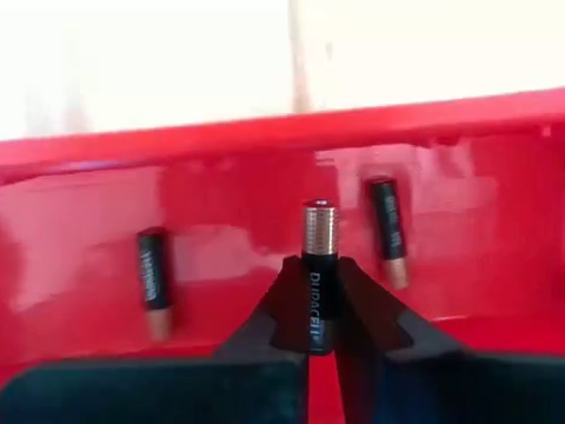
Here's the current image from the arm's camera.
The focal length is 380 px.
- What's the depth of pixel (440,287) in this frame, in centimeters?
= 16.3
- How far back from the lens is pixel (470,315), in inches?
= 6.5
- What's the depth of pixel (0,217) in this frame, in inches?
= 6.0
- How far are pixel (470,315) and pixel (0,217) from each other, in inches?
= 7.8
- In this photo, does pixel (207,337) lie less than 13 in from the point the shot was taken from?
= Yep.
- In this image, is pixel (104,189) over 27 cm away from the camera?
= Nope.
